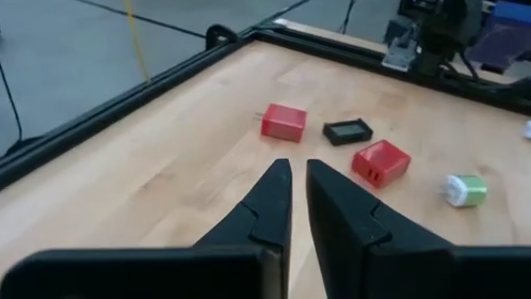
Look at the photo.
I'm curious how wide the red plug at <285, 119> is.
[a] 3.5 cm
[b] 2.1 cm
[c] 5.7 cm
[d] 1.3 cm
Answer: [c] 5.7 cm
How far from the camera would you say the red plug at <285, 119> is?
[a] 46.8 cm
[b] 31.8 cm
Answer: [a] 46.8 cm
